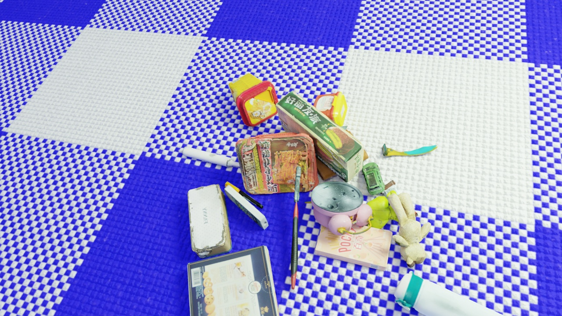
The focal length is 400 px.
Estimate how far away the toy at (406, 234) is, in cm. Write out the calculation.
Endpoints: (402, 192), (413, 266)
True size ≈ 16.0 cm
Size in pixels = √((413 - 402)² + (266 - 192)²) = 75 px
Depth = focal length × true size / size in pixels = 400 × 16.0 / 75 = 85.3 cm
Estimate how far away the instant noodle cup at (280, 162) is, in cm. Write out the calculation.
Endpoints: (238, 163), (316, 163)
True size ≈ 18.8 cm
Size in pixels = 316 - 238 = 78 px
Depth = focal length × true size / size in pixels = 400 × 18.8 / 78 = 96.4 cm
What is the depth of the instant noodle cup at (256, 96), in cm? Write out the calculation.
Endpoints: (245, 74), (265, 120)
True size ≈ 14.2 cm
Size in pixels = √((265 - 245)² + (120 - 74)²) = 50 px
Depth = focal length × true size / size in pixels = 400 × 14.2 / 50 = 113.6 cm
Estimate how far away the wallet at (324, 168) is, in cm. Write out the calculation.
Endpoints: (325, 180), (363, 150)
True size ≈ 12.5 cm
Size in pixels = √((363 - 325)² + (180 - 150)²) = 48 px
Depth = focal length × true size / size in pixels = 400 × 12.5 / 48 = 104.2 cm
